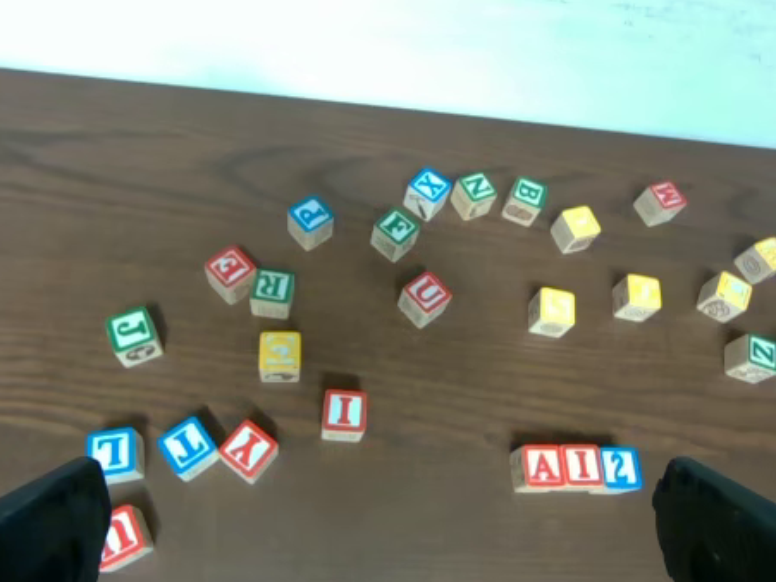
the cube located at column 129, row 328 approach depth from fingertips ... 11.3 inches
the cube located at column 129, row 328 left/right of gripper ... Left
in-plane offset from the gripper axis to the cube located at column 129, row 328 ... 7.2 inches to the left / 5.2 inches down
